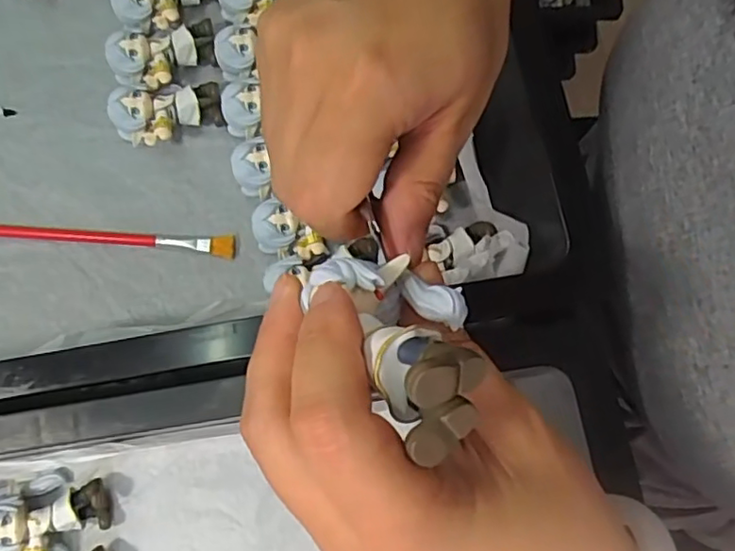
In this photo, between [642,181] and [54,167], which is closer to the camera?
[642,181]

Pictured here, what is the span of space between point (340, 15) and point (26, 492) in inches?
11.03

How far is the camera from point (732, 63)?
0.763 ft

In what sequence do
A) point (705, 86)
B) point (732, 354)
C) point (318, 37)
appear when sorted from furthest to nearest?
point (705, 86) → point (732, 354) → point (318, 37)

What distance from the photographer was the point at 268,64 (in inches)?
6.95

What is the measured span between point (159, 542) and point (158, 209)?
0.600ft

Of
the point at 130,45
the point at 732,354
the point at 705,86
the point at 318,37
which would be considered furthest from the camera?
the point at 130,45

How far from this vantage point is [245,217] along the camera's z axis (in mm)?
347

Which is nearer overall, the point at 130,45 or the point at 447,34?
the point at 447,34

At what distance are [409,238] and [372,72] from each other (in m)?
0.046

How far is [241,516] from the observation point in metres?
0.298

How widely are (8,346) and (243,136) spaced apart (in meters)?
0.178

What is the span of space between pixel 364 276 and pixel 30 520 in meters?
0.242

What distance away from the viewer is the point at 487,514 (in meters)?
0.136

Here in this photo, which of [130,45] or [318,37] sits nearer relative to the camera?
[318,37]

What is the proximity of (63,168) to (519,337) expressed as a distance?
0.272 meters

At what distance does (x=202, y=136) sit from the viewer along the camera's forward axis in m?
0.351

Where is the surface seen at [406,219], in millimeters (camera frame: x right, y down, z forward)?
(10, -16, 173)

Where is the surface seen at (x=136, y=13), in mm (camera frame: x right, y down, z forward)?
(-135, -153, 343)

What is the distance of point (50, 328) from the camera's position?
321 millimetres

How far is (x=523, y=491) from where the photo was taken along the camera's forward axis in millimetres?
144

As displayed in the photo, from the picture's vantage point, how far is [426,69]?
16.2 cm

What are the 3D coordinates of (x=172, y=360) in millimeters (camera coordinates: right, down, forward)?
(-81, 35, 242)
